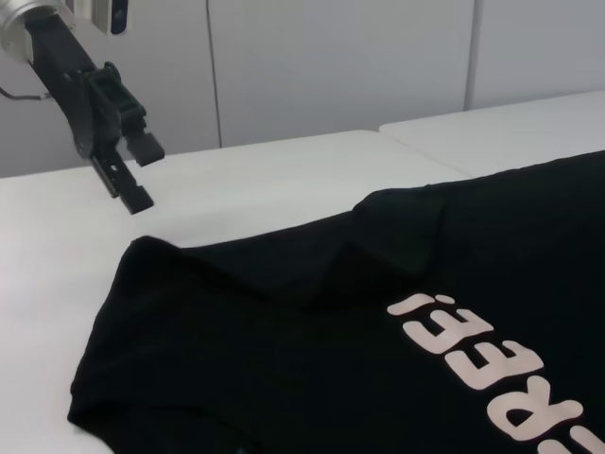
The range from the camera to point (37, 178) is 68.1 cm.
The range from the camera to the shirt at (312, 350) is 36.6 cm.
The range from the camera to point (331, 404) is 32.1 cm.
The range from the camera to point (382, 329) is 38.5 cm.
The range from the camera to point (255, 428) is 30.4 cm.
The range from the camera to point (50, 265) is 48.4 cm.
